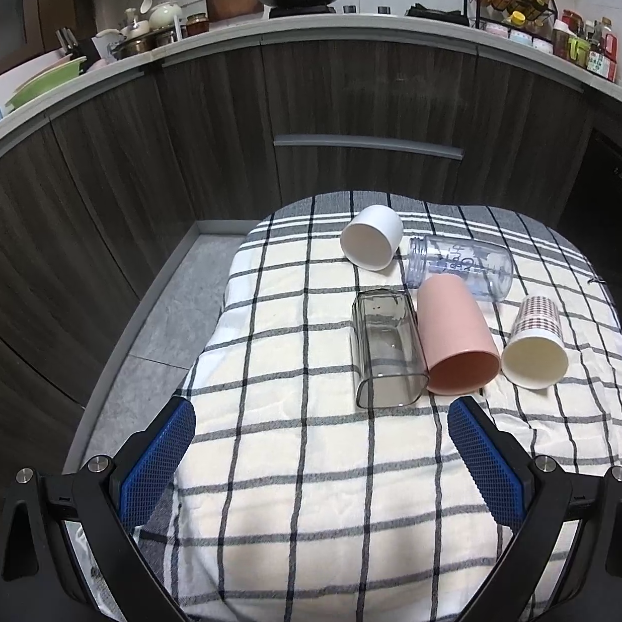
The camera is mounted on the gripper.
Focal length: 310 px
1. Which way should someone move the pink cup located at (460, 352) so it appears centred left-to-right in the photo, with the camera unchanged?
Left
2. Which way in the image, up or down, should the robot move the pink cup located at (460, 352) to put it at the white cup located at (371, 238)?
Up
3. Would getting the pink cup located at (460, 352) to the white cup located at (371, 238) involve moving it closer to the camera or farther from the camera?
Farther
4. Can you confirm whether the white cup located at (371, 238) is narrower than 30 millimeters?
No
